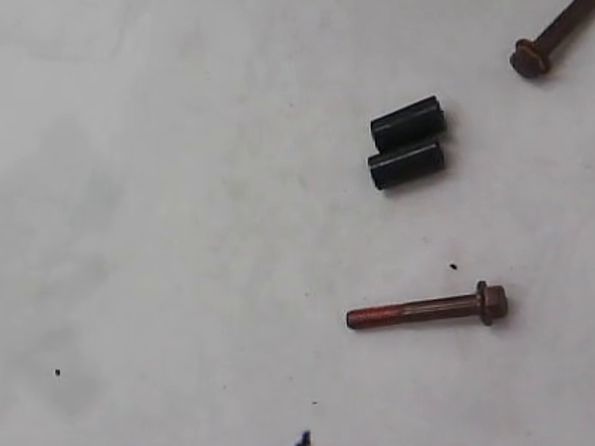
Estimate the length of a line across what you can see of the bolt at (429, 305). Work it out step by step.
Actual span ≈ 6.2 cm
Opposite edges: (375, 307), (506, 303)
Span in the image = √((506 - 375)² + (307 - 303)²) = 131 px
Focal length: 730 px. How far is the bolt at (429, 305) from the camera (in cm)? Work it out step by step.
Distance = focal length · actual span / span in the image = 730 · 6.2 / 131 = 34.5 cm
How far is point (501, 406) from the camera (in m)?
0.329
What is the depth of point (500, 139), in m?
0.360
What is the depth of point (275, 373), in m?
0.378
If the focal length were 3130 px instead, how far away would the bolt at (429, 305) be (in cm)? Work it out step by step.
Distance = focal length · actual span / span in the image = 3130 · 6.2 / 131 = 148.1 cm
